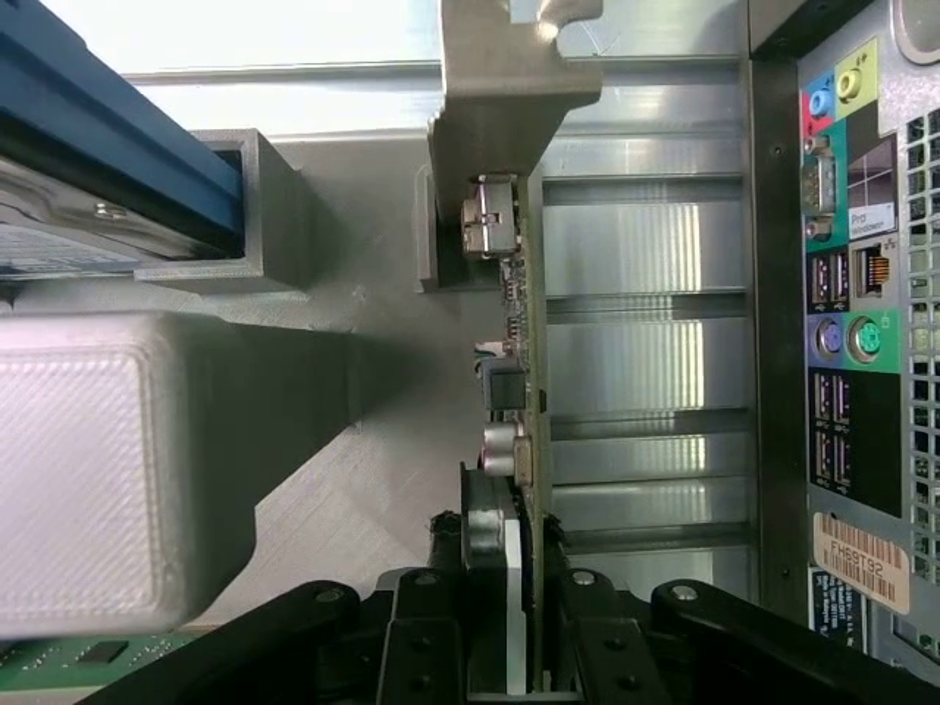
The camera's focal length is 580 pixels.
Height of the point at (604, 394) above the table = 0.0 cm
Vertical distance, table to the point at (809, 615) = 1.9 cm
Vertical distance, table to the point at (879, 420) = 4.9 cm
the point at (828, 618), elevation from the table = 1.9 cm
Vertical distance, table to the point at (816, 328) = 2.5 cm
